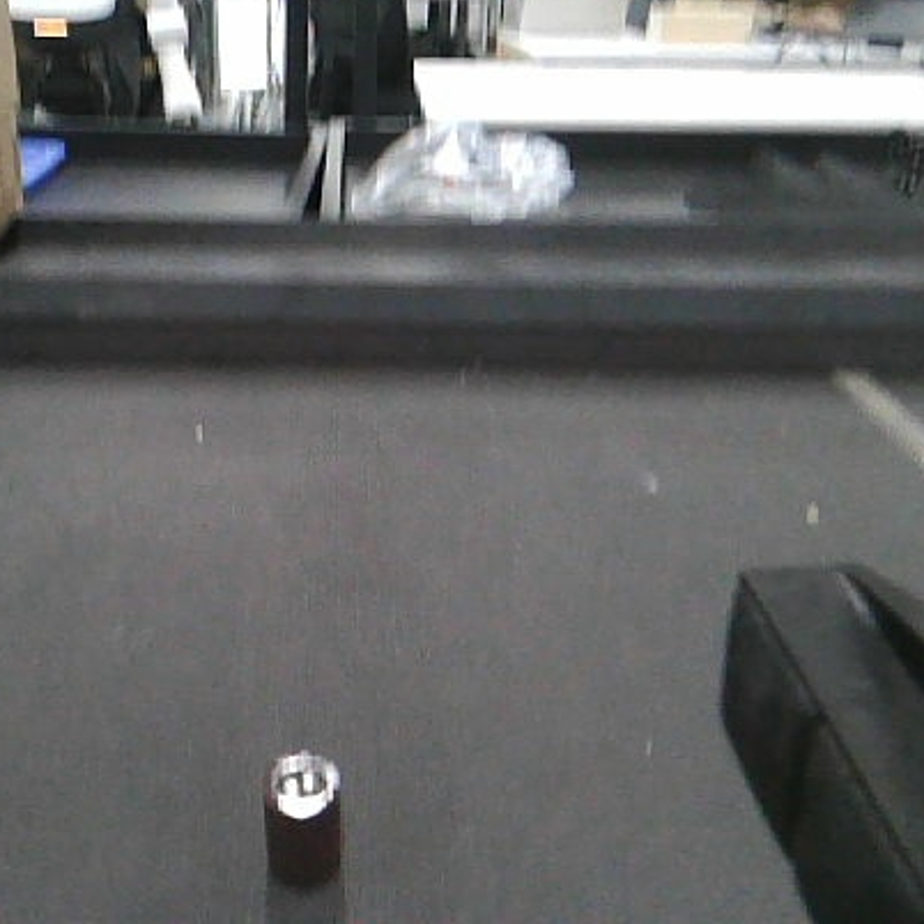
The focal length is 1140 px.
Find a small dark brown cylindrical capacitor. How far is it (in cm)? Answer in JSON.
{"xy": [302, 787], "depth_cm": 44.4}
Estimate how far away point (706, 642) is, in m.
0.59
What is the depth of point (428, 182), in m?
1.53
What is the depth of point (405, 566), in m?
0.65
